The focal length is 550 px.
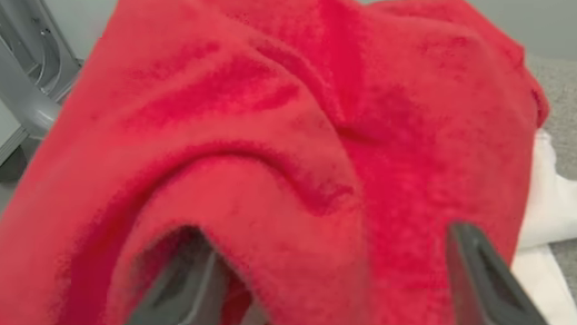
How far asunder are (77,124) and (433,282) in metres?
0.09

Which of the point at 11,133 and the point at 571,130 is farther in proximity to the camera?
the point at 11,133

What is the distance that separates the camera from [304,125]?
107 millimetres

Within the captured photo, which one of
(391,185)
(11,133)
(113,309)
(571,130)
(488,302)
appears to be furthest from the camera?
(11,133)

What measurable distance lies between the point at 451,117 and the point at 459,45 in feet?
0.06

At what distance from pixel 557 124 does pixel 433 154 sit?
11.4 cm

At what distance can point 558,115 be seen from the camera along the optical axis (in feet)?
0.70

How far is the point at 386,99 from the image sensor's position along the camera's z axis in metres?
0.12

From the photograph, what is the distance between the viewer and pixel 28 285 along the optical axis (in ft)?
0.33

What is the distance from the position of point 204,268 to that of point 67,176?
0.04m

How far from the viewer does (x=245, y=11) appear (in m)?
0.12

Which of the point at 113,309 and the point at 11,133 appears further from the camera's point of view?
the point at 11,133

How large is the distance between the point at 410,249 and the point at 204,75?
0.188ft

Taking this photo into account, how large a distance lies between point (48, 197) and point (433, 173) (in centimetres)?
8.2

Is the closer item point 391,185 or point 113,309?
point 113,309

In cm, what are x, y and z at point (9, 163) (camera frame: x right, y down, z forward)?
(-34.3, 0.1, 68.8)

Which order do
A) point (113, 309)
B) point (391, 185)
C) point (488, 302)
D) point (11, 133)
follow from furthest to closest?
point (11, 133) > point (391, 185) > point (113, 309) > point (488, 302)

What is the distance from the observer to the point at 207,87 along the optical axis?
110mm

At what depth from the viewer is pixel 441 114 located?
0.12 m

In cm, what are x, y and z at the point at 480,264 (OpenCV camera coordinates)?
(3.2, 1.7, 8.8)

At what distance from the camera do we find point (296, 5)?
0.13m

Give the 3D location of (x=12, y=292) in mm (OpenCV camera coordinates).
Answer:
(-52, 25, 103)

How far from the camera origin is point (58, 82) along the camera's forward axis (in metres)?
0.72
